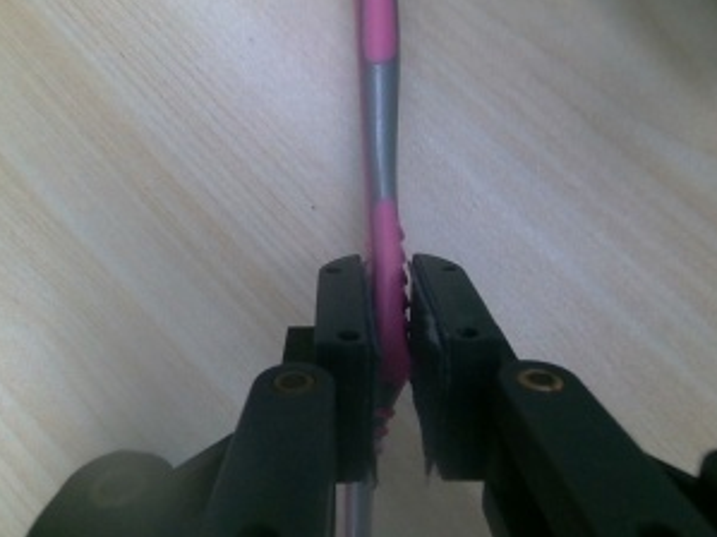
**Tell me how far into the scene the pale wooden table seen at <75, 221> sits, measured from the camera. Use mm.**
131 millimetres.

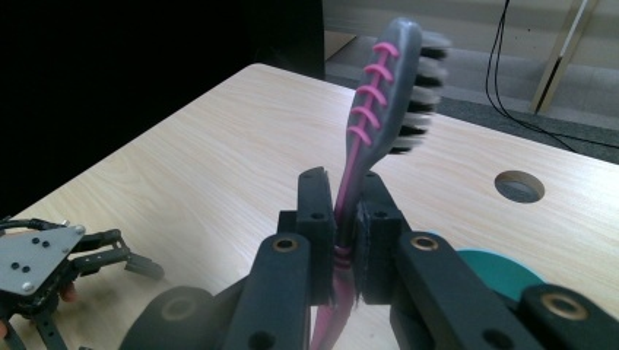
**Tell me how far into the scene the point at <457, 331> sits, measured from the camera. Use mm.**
48 millimetres.

